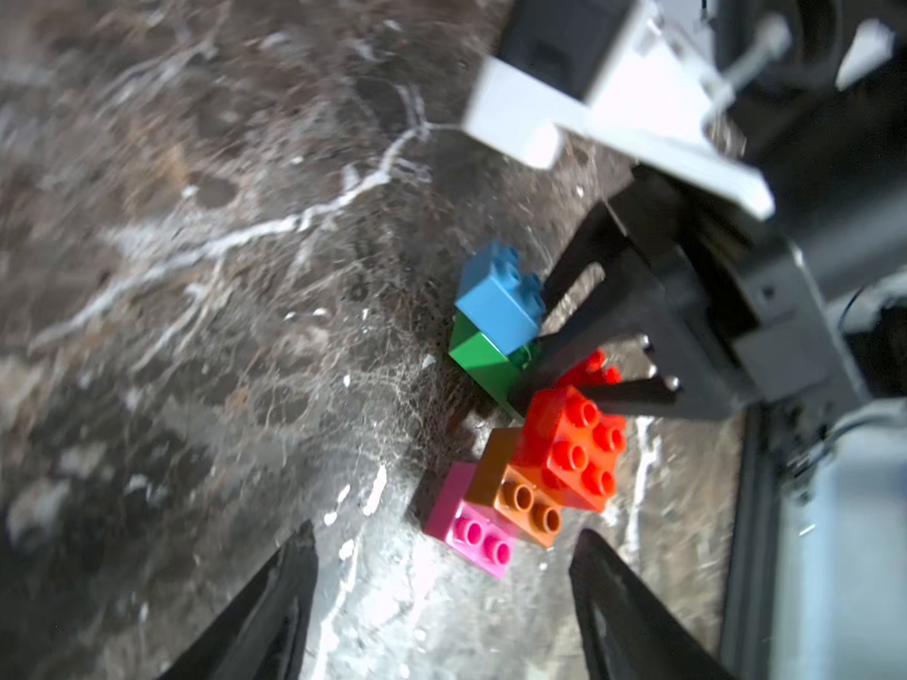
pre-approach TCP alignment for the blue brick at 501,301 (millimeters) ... 25 to the right; 31 up
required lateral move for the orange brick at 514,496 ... right
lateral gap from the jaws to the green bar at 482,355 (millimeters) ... 20 to the right
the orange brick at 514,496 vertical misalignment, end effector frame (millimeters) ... 25 down
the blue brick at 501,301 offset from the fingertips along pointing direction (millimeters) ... 75
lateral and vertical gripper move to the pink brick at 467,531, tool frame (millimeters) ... 12 to the right; 44 down
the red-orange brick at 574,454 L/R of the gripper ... right
